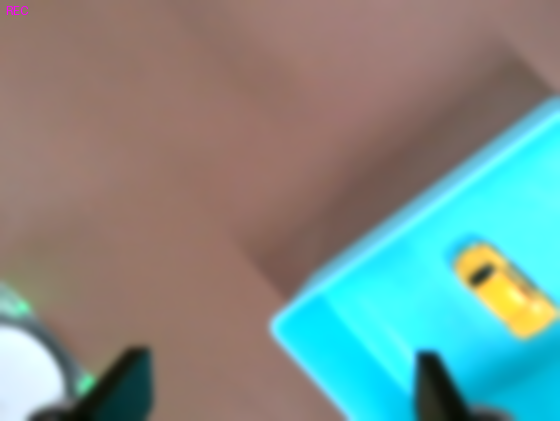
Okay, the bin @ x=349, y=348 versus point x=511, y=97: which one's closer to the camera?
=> point x=511, y=97
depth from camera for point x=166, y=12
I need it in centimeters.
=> 44.8 cm
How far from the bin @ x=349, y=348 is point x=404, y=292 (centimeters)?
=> 8.1 cm
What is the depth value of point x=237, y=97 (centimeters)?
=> 45.1 cm
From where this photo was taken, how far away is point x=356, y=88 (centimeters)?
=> 41.3 cm
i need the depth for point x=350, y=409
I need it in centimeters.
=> 40.4 cm
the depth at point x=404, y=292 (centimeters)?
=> 45.9 cm
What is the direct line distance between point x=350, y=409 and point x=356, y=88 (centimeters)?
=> 29.3 cm
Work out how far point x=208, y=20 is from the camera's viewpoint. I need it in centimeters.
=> 43.7 cm
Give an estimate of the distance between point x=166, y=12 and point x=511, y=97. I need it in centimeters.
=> 33.7 cm
